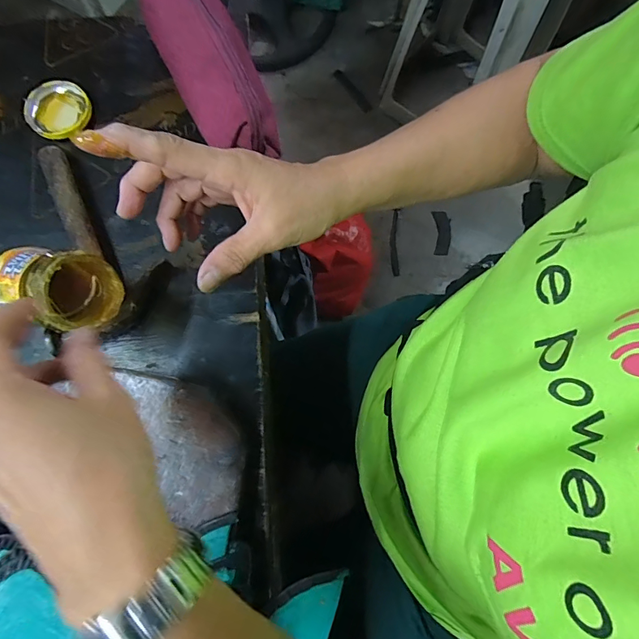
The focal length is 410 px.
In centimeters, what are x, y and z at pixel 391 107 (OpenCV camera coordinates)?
(21.8, -64.4, 123.4)

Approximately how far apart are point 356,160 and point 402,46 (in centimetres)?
107.3

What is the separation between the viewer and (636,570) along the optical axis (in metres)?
0.159

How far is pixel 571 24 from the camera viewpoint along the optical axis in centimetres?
114.7

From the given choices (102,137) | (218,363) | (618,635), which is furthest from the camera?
(218,363)

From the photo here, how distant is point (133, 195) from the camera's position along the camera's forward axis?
271 mm

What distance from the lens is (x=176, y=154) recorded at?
236 mm

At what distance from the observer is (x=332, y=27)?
1.351m

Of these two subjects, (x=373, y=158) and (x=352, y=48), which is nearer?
(x=373, y=158)

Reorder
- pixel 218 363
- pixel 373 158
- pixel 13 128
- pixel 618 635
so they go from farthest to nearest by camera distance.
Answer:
pixel 13 128, pixel 218 363, pixel 373 158, pixel 618 635

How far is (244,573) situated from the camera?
0.951 ft

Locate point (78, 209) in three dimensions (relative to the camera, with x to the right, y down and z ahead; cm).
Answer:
(-21.2, -9.7, 35.7)

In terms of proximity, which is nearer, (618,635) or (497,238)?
(618,635)

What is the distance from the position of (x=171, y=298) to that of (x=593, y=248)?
12.38 inches

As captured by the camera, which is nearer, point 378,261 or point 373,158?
point 373,158

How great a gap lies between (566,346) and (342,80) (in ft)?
4.449

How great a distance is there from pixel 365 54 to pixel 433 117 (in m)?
1.243

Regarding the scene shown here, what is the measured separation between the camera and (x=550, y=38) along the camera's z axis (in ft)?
2.934

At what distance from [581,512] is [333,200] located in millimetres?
221

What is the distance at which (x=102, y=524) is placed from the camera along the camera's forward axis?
16.2cm

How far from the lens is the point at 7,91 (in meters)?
0.406

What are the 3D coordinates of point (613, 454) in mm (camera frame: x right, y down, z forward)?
(126, 58, 174)

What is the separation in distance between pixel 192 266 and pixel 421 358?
0.219m
